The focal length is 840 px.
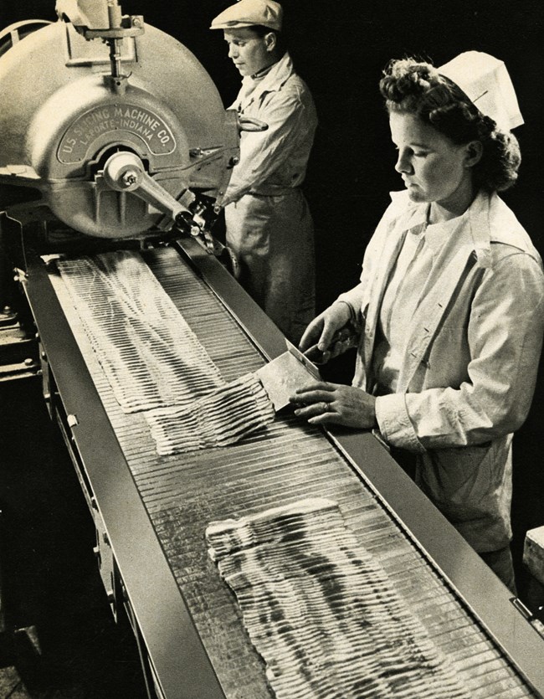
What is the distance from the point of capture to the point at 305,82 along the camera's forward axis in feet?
13.0

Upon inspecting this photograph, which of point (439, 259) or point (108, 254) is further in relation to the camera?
point (108, 254)

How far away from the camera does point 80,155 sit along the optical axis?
2.29 metres

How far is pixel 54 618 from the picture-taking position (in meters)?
2.63

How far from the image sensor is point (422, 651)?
55.0 inches

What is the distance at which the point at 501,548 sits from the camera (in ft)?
7.09

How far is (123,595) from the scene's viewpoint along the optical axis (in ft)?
5.64

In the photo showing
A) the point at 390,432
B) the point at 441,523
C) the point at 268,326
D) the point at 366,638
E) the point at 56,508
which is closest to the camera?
the point at 366,638

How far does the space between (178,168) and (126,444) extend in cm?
90

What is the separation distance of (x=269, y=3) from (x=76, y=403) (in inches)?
100

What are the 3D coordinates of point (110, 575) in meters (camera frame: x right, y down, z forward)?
(-0.35, 0.49, 1.81)

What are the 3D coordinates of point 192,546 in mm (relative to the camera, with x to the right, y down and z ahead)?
(-152, 379, 1616)

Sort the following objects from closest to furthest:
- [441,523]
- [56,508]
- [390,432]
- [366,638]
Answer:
[366,638] → [441,523] → [390,432] → [56,508]

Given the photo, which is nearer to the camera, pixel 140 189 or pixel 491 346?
pixel 491 346

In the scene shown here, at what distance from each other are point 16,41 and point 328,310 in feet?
3.93

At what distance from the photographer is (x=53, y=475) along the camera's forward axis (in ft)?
9.32

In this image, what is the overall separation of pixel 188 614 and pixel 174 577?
102mm

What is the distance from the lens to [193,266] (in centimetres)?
277

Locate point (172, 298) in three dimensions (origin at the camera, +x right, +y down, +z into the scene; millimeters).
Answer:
(-302, -156, 2555)

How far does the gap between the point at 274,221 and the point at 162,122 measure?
1.72m

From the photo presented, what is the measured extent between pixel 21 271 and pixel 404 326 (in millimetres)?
1263

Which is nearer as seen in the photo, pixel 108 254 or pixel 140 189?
pixel 140 189

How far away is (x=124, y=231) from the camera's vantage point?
2.46 m
